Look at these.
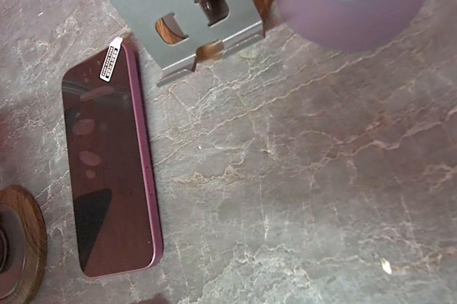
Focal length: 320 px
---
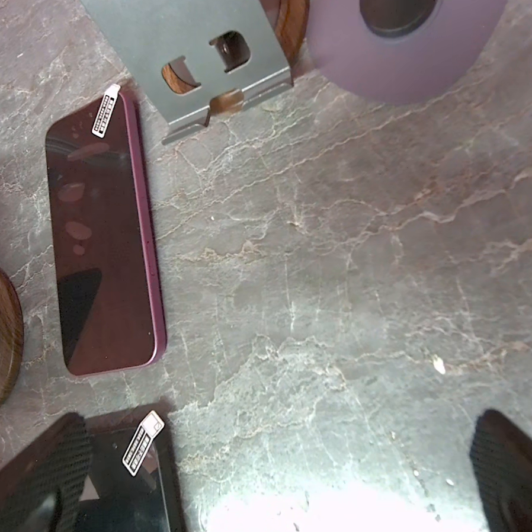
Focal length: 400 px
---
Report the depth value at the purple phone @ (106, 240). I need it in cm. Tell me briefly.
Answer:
22.6cm.
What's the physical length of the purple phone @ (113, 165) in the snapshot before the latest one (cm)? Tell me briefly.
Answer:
Around 14.5cm long.
